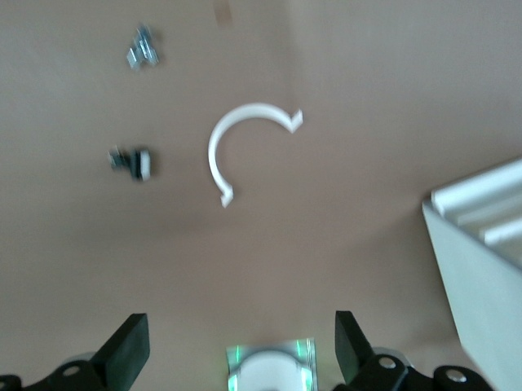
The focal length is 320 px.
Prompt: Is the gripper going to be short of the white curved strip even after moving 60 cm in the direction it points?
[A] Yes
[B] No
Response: B

